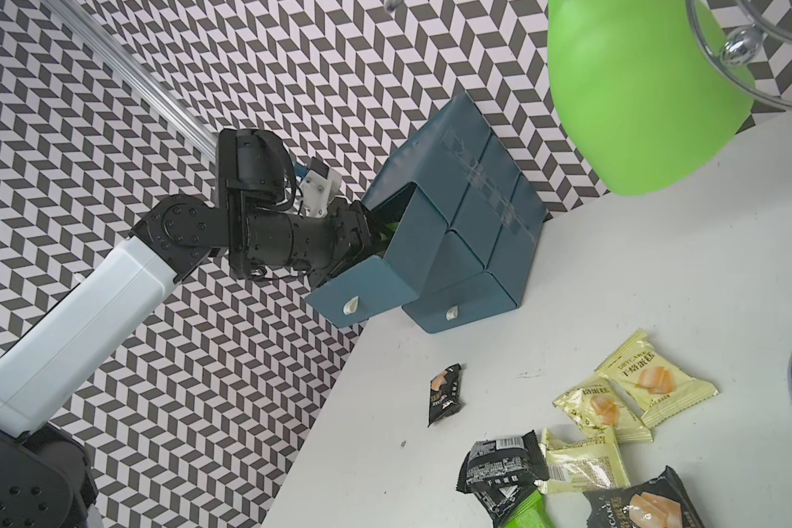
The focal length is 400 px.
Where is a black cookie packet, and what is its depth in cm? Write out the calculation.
Pixel: (503, 465)
Opposite edges: (476, 497), (536, 436)
Span in pixels = sqrt((536 - 476)**2 + (497 - 436)**2) = 86 px
Actual span ~ 7.8 cm
Depth = focal length * actual span / span in pixels = 400 * 7.8 / 86 = 36.3 cm
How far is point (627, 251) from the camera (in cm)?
45.7
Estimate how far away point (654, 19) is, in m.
0.20
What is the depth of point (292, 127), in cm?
74.1
